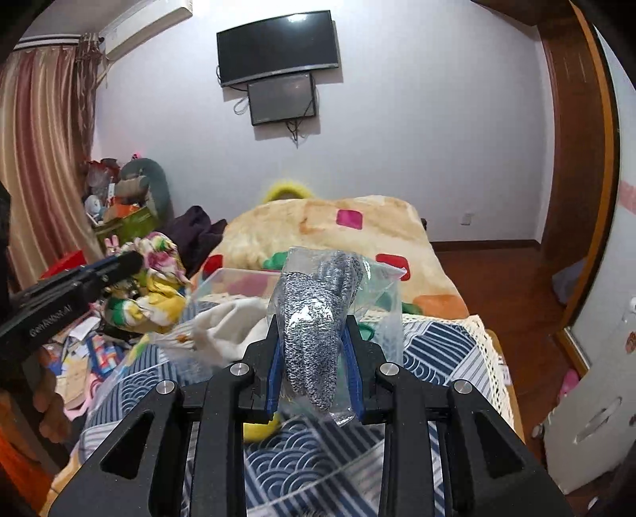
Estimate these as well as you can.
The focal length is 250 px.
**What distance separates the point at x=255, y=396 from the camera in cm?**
7 cm.

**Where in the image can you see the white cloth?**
x=234, y=322

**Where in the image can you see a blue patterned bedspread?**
x=437, y=350

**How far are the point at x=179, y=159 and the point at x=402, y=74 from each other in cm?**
159 cm.

